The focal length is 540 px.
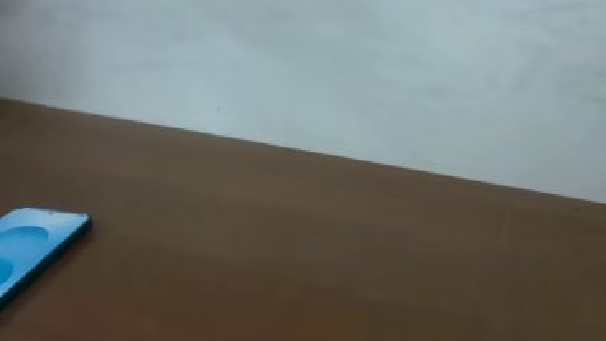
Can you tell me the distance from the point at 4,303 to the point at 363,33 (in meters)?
0.421

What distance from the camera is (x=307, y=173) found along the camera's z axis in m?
0.608

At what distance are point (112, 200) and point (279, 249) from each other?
183mm

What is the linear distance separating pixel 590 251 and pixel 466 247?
0.395 ft

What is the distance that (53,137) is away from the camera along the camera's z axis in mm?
681

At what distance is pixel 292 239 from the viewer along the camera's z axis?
0.479 meters

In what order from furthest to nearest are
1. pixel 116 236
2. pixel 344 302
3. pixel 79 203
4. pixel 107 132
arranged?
pixel 107 132
pixel 79 203
pixel 116 236
pixel 344 302

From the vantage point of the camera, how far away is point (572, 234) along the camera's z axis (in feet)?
1.628

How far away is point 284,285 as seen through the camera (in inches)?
16.33

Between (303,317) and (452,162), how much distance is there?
0.310m

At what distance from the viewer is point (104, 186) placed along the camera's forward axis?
56.3 centimetres

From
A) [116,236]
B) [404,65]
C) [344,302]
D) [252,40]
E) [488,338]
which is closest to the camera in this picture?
[488,338]

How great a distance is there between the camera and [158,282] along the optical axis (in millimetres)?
415

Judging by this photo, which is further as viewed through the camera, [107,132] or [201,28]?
[107,132]

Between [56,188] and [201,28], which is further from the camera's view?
[201,28]

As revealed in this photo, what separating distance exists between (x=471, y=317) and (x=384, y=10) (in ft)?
1.122

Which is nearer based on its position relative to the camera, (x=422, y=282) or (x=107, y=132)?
(x=422, y=282)

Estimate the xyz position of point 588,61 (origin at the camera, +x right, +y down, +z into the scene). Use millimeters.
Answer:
(288, -110, 522)

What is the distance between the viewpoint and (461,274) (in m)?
0.433

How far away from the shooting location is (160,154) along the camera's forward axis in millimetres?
649

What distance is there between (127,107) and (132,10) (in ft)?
0.413

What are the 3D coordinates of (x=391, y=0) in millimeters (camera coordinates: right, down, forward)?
(94, -177, 571)

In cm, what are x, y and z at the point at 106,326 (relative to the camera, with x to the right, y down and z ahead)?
(-13.2, 10.7, 36.8)
